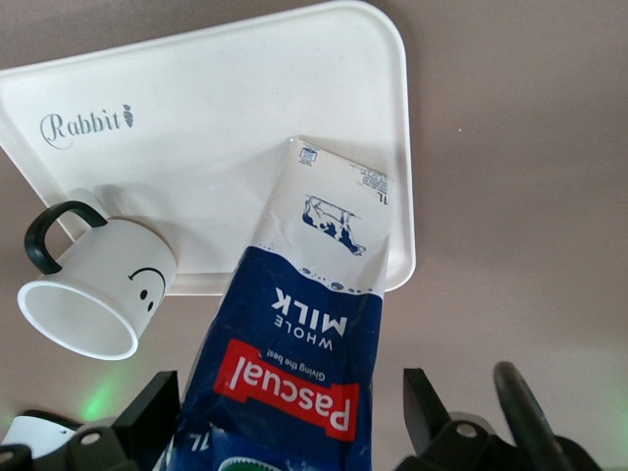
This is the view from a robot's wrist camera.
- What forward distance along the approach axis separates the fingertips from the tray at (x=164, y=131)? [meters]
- 0.126 m
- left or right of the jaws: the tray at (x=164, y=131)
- left
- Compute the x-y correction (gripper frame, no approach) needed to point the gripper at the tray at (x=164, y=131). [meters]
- 0.098 m to the left and 0.122 m up
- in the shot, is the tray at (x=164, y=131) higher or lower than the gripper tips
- higher
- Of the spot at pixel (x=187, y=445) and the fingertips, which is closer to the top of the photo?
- the fingertips
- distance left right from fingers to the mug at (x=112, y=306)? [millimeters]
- 137 mm to the left
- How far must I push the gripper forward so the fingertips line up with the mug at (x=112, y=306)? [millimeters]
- 114 mm
